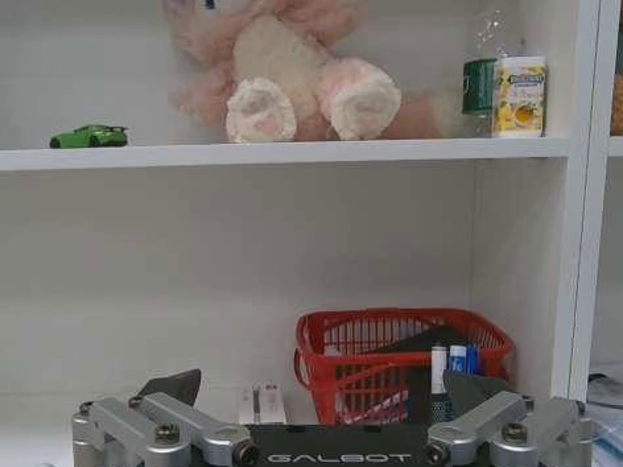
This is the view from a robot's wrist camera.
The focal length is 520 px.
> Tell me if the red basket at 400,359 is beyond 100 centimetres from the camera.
No.
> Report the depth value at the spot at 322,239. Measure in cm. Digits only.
73.3
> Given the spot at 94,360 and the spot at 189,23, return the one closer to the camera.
spot at 189,23
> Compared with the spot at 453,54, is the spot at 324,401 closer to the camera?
Yes.
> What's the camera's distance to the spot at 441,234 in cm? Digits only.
74.2
